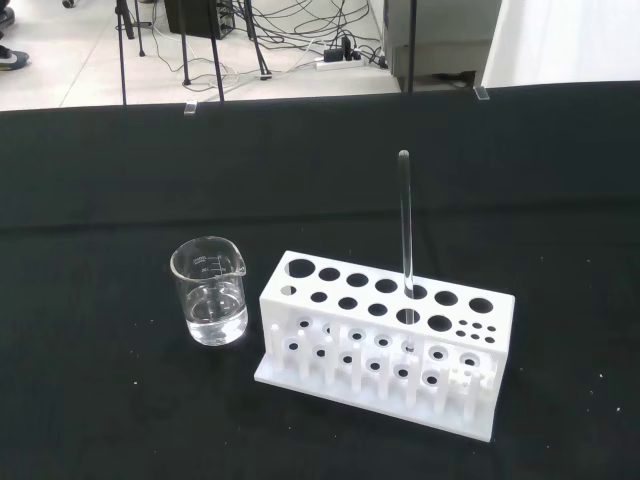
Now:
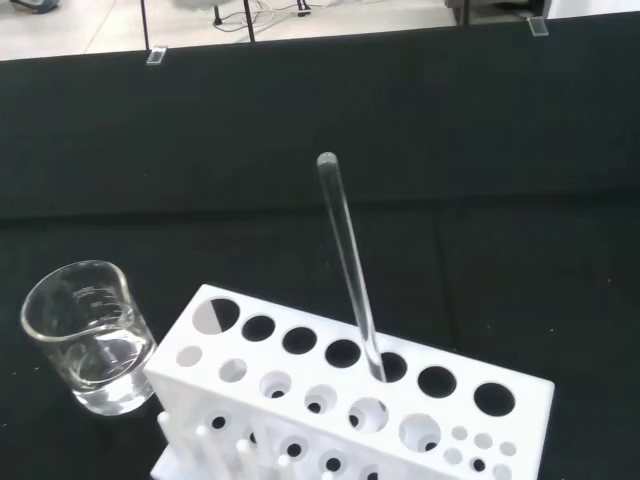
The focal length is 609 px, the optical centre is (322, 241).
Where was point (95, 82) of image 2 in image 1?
[146, 127]
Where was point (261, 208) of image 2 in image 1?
[296, 216]
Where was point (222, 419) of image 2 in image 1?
[295, 345]
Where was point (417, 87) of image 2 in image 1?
[399, 134]
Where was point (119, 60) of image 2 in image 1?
[162, 110]
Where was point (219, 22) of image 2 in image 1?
[188, 82]
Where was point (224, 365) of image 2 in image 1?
[312, 294]
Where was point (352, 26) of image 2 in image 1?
[310, 90]
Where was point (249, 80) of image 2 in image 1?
[270, 127]
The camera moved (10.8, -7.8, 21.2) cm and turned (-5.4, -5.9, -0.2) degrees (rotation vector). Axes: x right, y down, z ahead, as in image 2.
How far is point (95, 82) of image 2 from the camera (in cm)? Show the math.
In image 1: (146, 127)
Lens distortion: small
Corrected for the turn = (146, 127) rotated by (5.4, 5.9, 0.2) degrees = (210, 69)
Parallax in x = 210 - 95 = 115 px
Pixels from centre = 210 - 322 = -112 px
Depth = (focal length × move right - pixels from centre × move ahead) / parallax = (609 × 10.8 - (-112) × 21.2) / 115 = (6577.2 - (-2374.4)) / 115 = 8951.6 / 115 = 77.8 cm
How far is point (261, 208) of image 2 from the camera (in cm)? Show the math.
In image 1: (296, 216)
Lens distortion: small
Corrected for the turn = (296, 216) rotated by (5.4, 5.9, 0.2) degrees = (359, 158)
Parallax in x = 359 - 261 = 98 px
Pixels from centre = 359 - 322 = 37 px
Depth = (focal length × move right - pixels from centre × move ahead) / parallax = (609 × 10.8 - 37 × 21.2) / 98 = (6577.2 - 784.4) / 98 = 5792.8 / 98 = 59.1 cm
